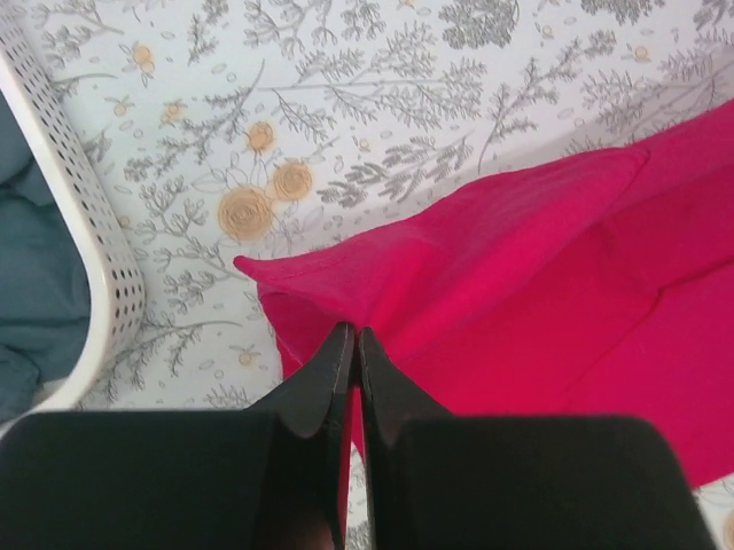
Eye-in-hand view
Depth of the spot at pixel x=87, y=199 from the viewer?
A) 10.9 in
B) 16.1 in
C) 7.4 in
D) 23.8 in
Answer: A
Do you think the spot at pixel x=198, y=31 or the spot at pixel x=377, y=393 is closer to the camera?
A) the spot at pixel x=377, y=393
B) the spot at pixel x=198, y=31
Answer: A
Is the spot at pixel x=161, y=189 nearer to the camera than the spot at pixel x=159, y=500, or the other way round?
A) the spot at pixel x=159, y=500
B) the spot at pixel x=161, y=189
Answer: A
